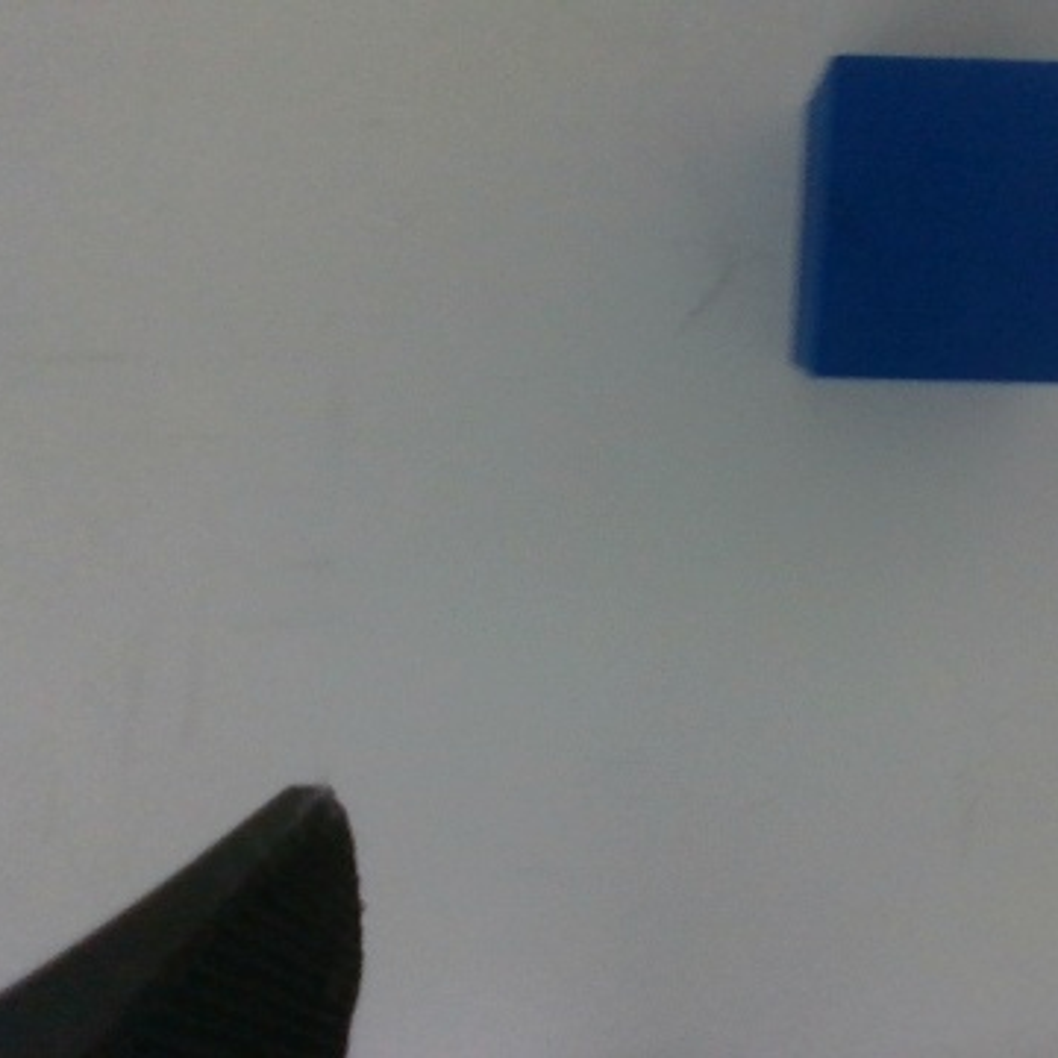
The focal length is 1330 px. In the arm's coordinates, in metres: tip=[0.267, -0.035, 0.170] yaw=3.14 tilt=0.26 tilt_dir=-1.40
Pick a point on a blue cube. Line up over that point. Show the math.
Blue cube: pixel (968, 171)
Going straight down, the gripper lands at: (753, 599)
Gap right in the picture ≈ 0.034 m
Gap up in the picture ≈ 0.079 m
Picture right, in the arm's axes = (cos(yaw), sin(yaw)) = (cos(3.14), sin(3.14)) = (-1.000, 0.002)
Picture up, in the arm's axes = (-sin(yaw), cos(yaw)) = (-0.002, -1.000)
Move = gap right × picture right + gap up × picture up = 0.034 × (-1.000, 0.002) + 0.079 × (-0.002, -1.000) = (-0.034, -0.079) m
Goal = tip + move = (0.267, -0.035) + (-0.034, -0.079) = (0.233, -0.114) m
Distance to move = √((-0.034)² + (-0.079)²) = 0.086 m
Lined up to begin with (within 0.02 m)? 0.086 ≥ 0.02, so no
